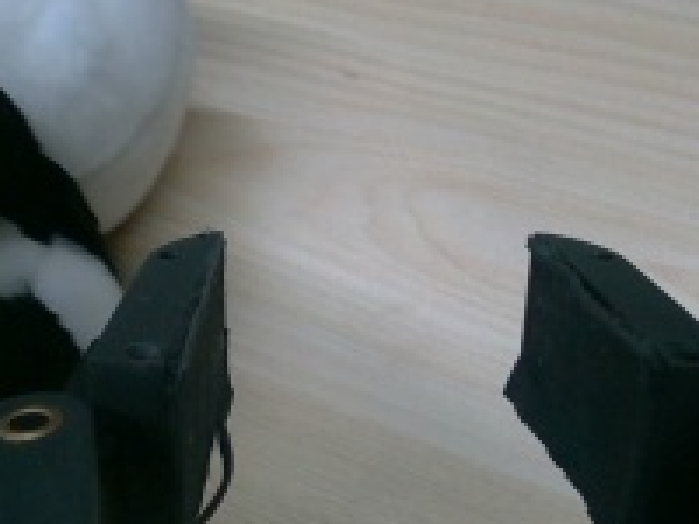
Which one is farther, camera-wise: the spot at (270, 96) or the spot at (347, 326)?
The spot at (270, 96)

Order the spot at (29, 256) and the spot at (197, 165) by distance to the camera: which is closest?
The spot at (29, 256)

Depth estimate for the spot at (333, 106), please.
25 cm

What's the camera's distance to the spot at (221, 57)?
27 cm

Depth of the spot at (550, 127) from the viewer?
24 cm

